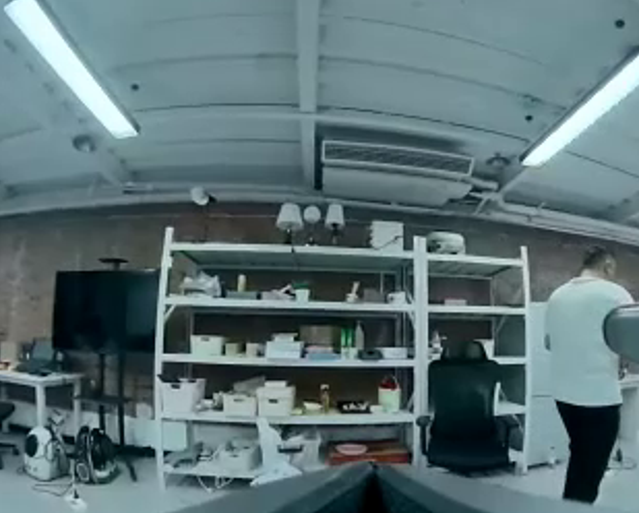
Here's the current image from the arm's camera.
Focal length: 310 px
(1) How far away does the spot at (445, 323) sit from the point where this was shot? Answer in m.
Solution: 2.822 m.
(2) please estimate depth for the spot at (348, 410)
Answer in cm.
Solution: 220.2 cm.
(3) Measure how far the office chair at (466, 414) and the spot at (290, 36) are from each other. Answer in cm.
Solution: 276.5 cm.
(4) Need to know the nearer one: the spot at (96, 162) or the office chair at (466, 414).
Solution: The office chair at (466, 414).
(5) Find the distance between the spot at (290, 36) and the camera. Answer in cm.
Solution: 179.5 cm.
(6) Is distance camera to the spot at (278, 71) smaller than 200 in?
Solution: Yes.
